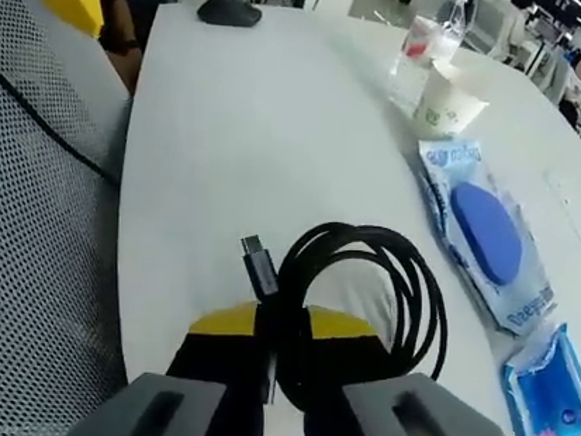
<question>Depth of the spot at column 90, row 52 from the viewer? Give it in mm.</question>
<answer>~179 millimetres</answer>
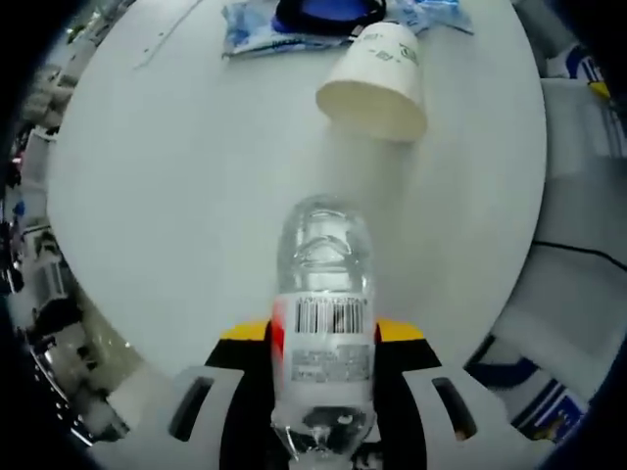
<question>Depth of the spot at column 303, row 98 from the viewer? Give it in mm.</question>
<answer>~146 millimetres</answer>
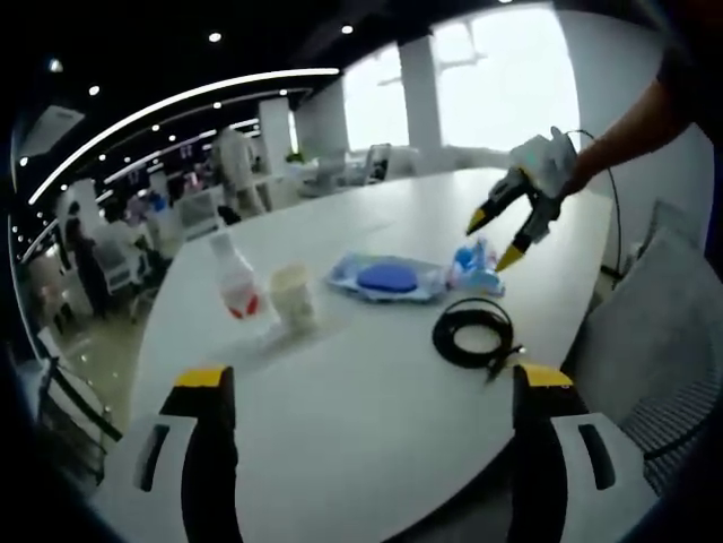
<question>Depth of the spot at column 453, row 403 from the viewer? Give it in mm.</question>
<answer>~217 millimetres</answer>
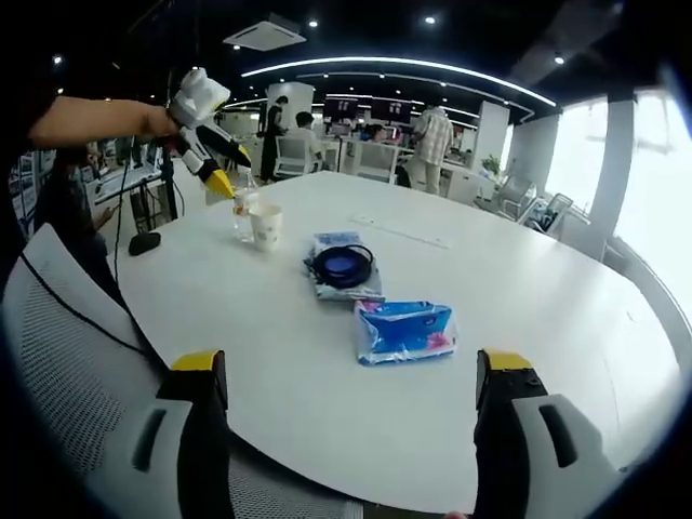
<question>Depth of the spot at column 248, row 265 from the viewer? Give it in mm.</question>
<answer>~406 millimetres</answer>
